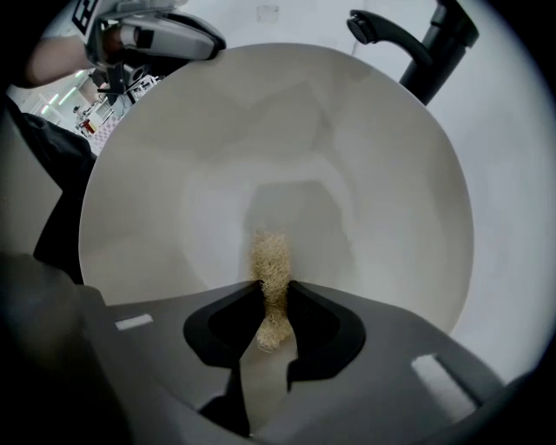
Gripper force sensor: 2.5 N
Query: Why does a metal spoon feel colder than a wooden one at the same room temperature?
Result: Metal conducts heat away from your hand faster than wood does.
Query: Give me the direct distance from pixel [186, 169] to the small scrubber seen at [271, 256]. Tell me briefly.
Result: About 0.123 m apart.
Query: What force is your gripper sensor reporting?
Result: My gripper force sensor is reporting 2.5 N.
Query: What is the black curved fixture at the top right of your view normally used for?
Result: Dispensing water
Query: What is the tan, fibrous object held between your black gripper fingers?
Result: It looks like a loofah-style scrubber.
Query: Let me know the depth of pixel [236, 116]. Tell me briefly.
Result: About 0.108 m from the camera.
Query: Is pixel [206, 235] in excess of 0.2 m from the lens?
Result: no
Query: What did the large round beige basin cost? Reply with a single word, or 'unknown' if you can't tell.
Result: Unknown
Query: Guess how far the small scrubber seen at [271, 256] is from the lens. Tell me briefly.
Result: Approximately 0.103 m.
